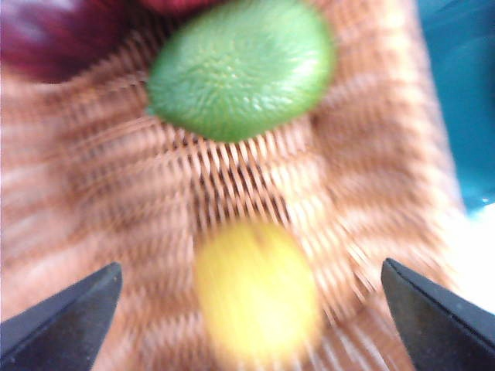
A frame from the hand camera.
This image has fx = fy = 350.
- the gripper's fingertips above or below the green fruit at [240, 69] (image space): Below.
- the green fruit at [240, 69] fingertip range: 8.0 cm.
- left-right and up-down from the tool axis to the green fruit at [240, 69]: Left 0.6 cm / up 6.5 cm.
